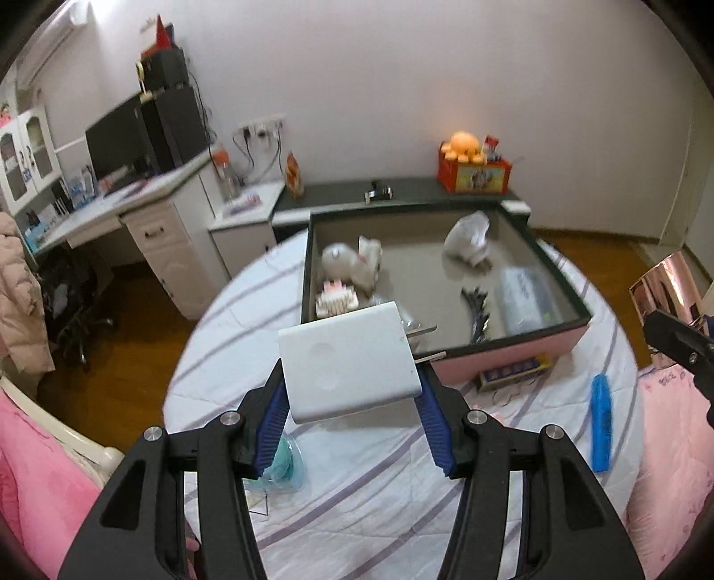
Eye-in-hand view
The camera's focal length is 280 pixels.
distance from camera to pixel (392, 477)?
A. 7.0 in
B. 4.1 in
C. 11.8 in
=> A
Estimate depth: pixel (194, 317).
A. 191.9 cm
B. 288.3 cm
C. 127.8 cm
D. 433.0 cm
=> C
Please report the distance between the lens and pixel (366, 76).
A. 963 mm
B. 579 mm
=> A
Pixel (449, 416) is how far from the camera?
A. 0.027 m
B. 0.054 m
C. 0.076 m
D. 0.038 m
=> C
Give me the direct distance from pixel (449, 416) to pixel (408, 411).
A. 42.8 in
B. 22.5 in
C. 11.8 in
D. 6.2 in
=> D
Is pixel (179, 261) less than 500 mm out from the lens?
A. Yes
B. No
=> B
